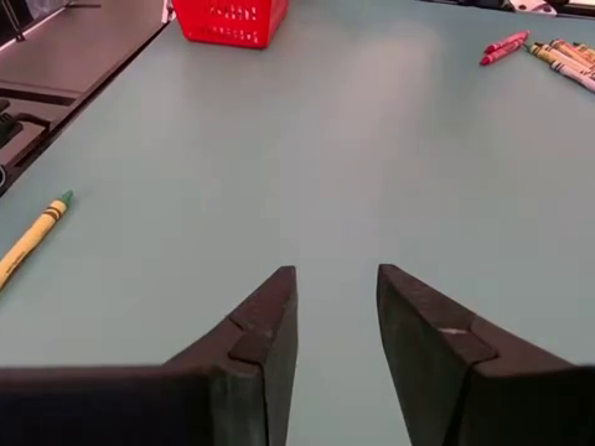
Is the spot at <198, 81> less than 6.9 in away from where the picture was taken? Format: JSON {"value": false}
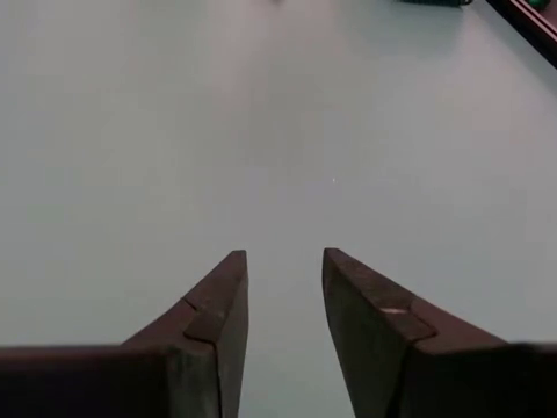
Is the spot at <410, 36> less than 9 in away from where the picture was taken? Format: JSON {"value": false}
